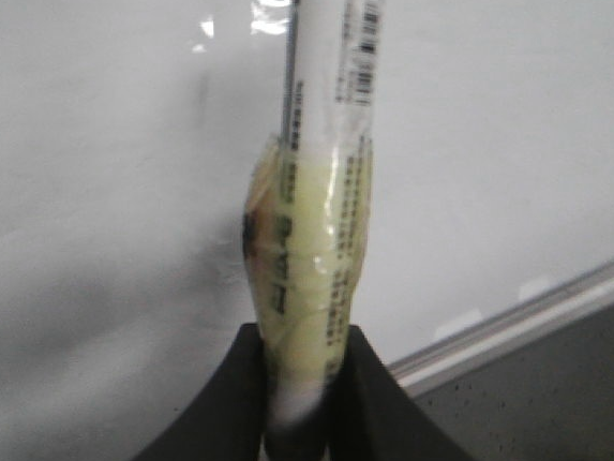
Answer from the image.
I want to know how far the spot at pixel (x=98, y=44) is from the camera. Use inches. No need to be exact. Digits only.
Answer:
5
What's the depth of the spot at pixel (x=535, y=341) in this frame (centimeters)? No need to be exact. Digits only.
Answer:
22
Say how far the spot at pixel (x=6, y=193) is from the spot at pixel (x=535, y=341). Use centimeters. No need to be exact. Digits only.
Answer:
20
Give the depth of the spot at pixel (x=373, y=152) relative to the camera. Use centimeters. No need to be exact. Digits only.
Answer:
17
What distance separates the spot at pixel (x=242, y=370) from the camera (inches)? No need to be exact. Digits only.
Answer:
4
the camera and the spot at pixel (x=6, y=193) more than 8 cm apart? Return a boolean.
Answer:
true
